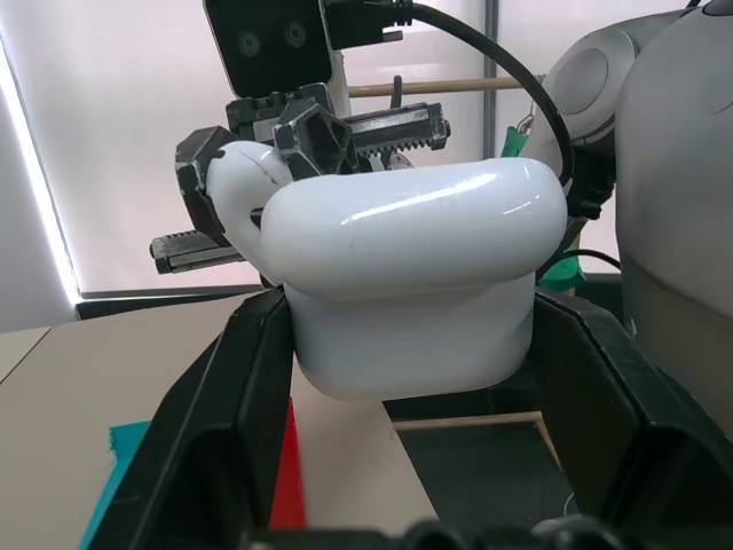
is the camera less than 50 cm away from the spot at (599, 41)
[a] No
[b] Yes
b
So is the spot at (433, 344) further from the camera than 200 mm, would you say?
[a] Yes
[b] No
b
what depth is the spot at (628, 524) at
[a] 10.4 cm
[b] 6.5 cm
b
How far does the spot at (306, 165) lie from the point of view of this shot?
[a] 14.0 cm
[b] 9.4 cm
b
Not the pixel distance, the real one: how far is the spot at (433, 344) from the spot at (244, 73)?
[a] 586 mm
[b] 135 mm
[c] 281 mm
b
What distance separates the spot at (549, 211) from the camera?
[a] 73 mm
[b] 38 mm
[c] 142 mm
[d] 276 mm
a
